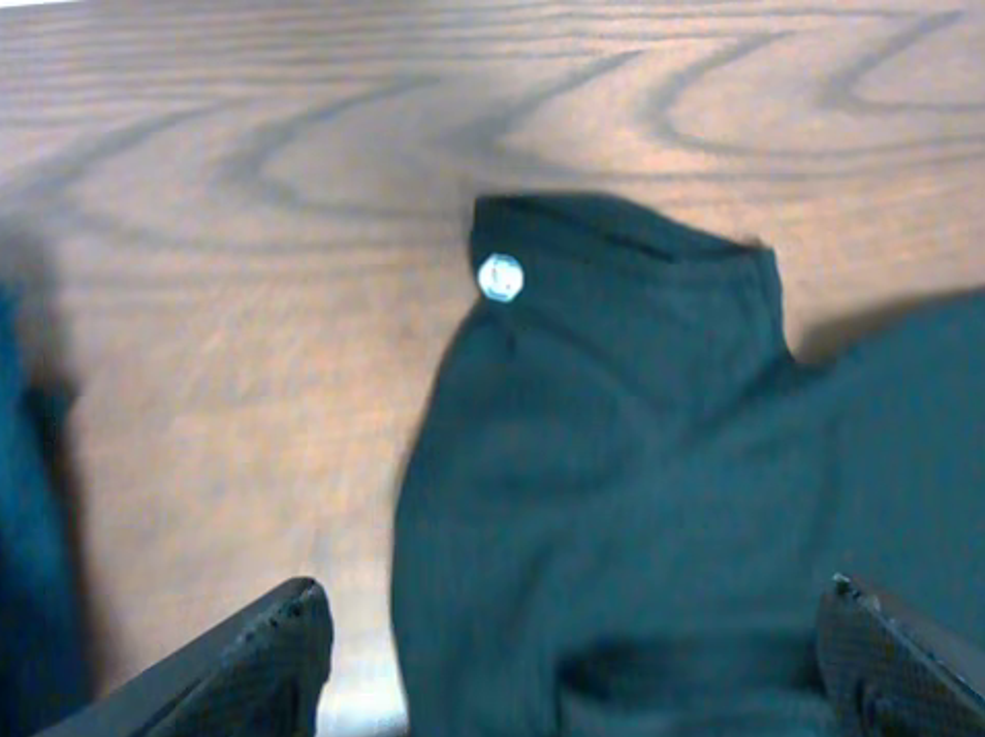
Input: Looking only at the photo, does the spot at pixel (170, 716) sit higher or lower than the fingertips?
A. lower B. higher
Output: A
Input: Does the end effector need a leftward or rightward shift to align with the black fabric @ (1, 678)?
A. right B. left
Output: B
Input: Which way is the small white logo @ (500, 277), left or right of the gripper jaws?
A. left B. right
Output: A
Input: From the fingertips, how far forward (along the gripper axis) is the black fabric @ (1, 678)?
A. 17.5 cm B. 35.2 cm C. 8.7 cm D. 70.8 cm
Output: C
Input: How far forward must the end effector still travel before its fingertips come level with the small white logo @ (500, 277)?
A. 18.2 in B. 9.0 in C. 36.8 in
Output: B
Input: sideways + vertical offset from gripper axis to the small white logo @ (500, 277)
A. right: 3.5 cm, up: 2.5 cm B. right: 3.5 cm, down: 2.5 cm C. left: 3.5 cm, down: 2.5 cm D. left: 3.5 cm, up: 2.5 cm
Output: C
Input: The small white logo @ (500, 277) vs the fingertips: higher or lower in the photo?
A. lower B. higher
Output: B
